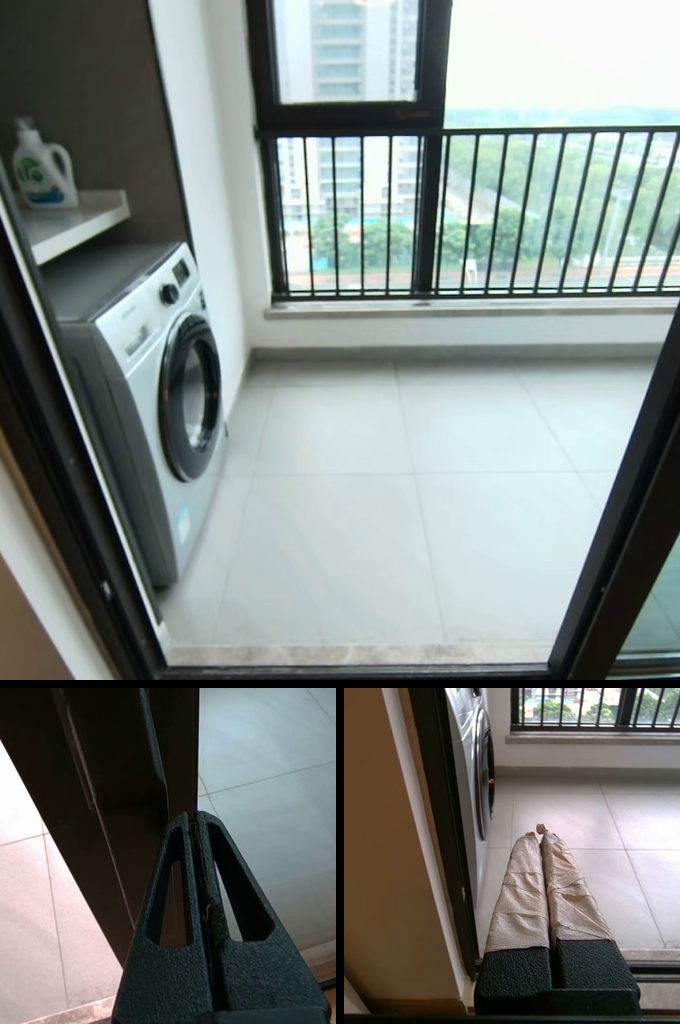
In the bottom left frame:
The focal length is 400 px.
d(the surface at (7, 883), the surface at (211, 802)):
72 cm
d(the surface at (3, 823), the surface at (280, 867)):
93 cm
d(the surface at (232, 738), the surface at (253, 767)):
15 cm
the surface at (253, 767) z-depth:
141 cm
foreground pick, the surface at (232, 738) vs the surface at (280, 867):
The surface at (280, 867)
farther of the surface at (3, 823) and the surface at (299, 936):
The surface at (3, 823)
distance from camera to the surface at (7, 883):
125 cm
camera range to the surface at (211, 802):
135 cm
